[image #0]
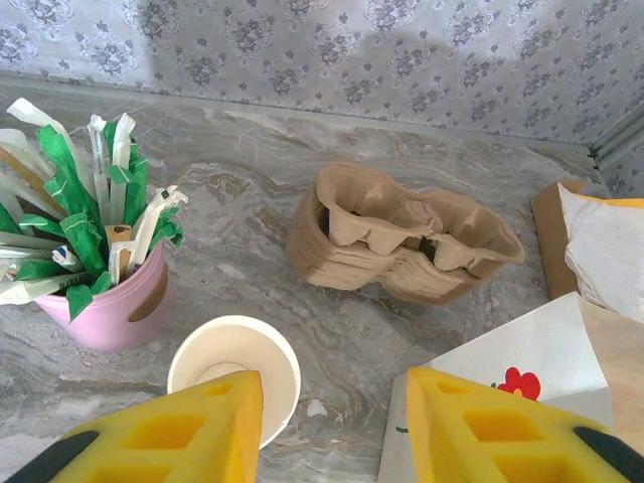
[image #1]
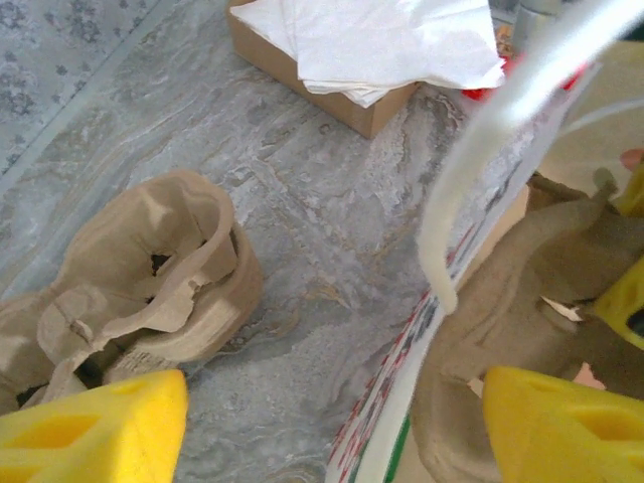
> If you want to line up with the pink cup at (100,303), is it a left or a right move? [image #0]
left
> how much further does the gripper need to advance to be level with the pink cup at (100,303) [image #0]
approx. 161 millimetres
